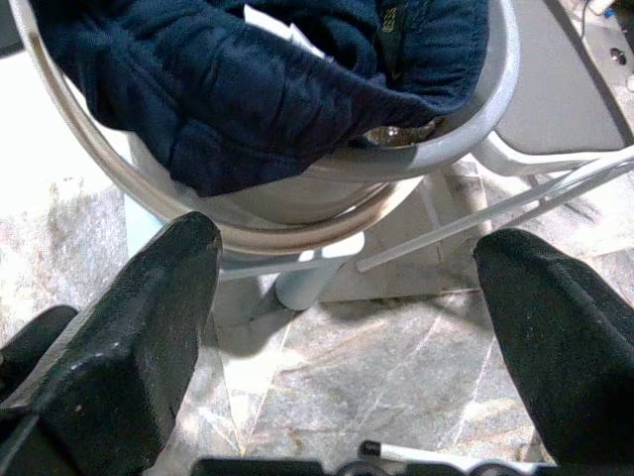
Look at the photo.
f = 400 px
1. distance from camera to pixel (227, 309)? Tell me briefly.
Its depth is about 691 mm.
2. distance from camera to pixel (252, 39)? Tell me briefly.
Roughly 132 mm from the viewpoint.
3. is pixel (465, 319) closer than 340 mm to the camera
no
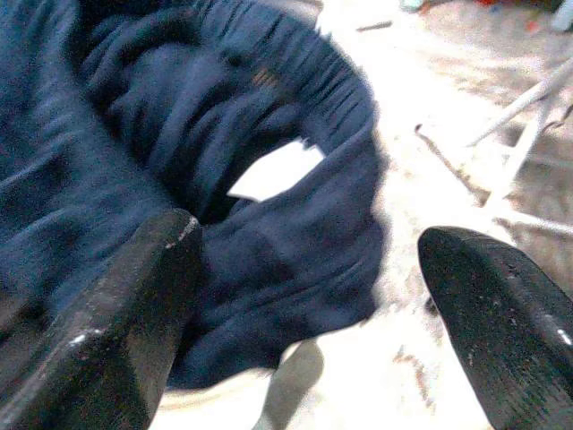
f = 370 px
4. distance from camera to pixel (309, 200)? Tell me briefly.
Its depth is about 119 mm.
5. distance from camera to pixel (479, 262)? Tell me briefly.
Roughly 73 mm from the viewpoint.
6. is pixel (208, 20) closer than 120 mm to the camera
no
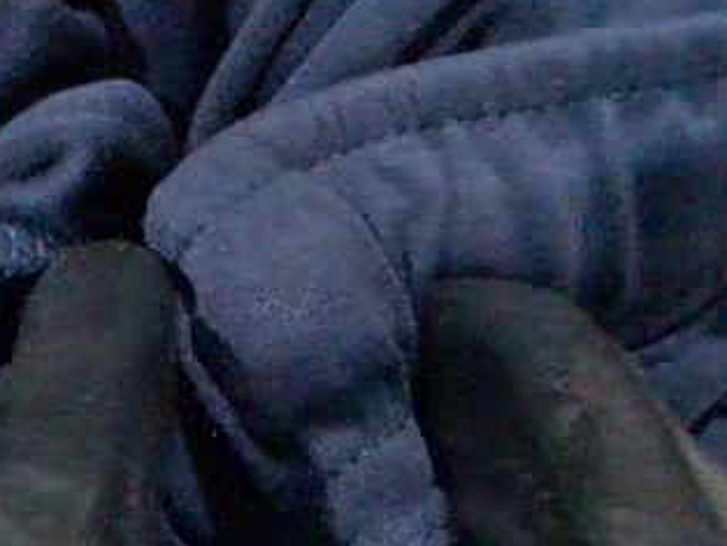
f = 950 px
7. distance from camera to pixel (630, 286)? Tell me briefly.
Its depth is about 102 mm.
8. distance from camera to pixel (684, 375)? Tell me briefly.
Roughly 125 mm from the viewpoint.
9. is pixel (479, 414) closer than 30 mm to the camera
no
